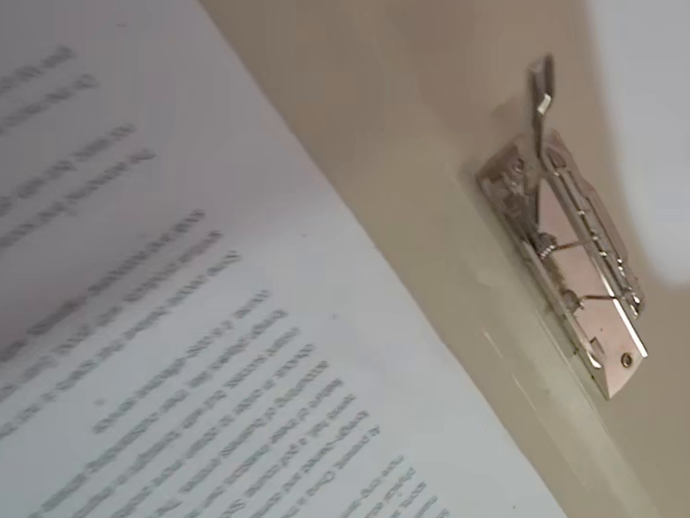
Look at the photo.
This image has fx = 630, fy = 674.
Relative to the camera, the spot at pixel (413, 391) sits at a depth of 210mm.
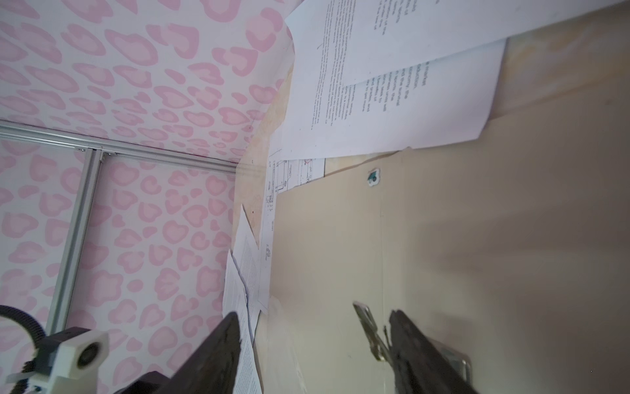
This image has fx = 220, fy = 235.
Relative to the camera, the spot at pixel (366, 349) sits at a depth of 163mm.
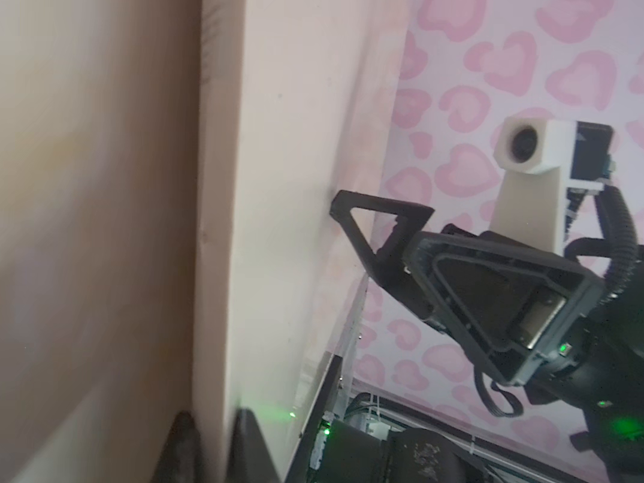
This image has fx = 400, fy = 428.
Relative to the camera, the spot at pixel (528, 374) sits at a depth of 234mm.
